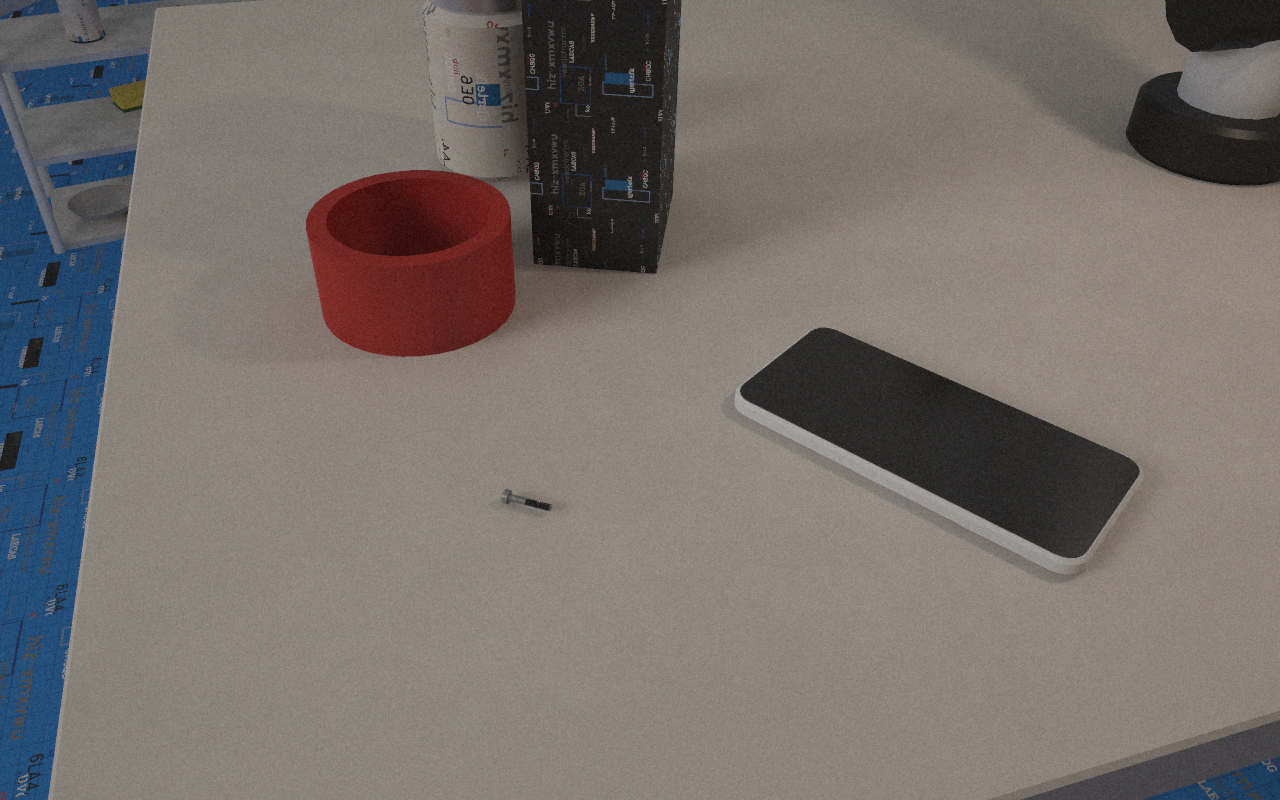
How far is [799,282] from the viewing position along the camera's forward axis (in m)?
0.542

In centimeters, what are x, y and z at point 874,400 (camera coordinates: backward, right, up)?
(-45.2, 10.1, 0.0)

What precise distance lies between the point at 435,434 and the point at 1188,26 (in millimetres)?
512

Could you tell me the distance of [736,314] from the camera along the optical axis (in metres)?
0.517

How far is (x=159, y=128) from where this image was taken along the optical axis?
2.207 ft

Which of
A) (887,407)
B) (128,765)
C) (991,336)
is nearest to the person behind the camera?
(128,765)

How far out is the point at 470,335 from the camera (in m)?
0.489

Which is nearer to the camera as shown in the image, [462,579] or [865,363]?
[462,579]

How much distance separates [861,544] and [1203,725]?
0.124 metres

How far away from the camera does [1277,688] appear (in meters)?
0.348

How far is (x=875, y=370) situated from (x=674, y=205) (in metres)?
0.189

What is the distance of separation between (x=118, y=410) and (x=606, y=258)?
239 millimetres

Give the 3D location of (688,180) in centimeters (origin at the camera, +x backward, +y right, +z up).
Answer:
(-63.1, 2.9, 13.2)

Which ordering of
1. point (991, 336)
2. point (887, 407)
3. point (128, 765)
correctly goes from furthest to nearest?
point (991, 336) → point (887, 407) → point (128, 765)

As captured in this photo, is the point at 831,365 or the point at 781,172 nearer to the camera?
the point at 831,365

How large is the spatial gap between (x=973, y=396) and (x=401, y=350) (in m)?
0.257

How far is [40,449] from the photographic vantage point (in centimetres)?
165.0

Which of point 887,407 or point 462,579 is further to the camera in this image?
point 887,407

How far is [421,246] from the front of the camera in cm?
54.4

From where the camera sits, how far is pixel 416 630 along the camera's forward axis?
1.177 ft

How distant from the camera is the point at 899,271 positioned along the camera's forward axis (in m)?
0.553

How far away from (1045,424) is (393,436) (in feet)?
0.899

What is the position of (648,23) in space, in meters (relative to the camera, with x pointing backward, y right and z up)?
(-0.466, 0.004, 0.167)
